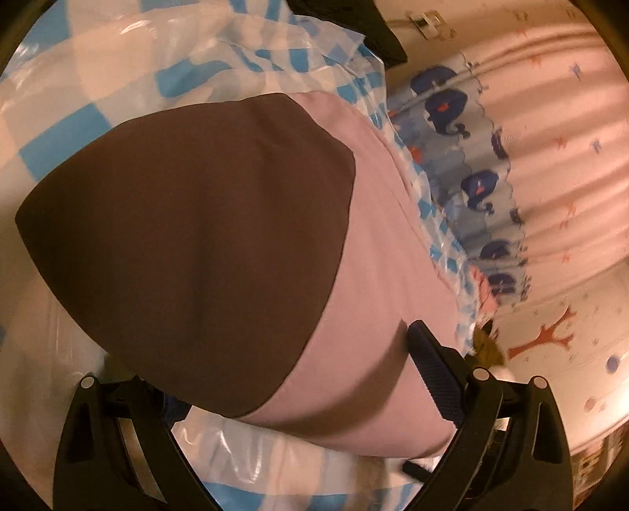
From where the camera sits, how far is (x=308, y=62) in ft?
1.21

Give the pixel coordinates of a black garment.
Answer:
[354,19]

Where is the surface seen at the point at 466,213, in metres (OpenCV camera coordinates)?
(0.778, -0.212, 1.034)

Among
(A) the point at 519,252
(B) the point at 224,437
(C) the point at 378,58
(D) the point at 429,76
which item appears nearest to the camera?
(B) the point at 224,437

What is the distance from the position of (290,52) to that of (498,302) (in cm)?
191.5

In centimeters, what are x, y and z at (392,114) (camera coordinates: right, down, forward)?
(33.6, -58.3, 84.5)

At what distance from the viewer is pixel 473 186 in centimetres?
89.8

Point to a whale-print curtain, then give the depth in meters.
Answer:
(491, 165), 0.849 meters

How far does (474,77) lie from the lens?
0.61 m

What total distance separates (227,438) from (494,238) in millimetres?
1440

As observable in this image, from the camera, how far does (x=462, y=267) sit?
2.888ft

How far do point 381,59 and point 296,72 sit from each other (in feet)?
1.62

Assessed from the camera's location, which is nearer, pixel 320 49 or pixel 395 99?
pixel 320 49

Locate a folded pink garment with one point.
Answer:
(393, 298)

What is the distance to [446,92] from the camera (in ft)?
2.34

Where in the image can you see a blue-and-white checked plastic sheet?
[117, 79]

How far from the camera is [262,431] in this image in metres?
0.14

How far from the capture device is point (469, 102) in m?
0.73

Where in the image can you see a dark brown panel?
(196, 244)

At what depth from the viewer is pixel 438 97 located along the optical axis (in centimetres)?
74.2

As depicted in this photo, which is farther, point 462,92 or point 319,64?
point 462,92

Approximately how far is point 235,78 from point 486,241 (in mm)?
1400
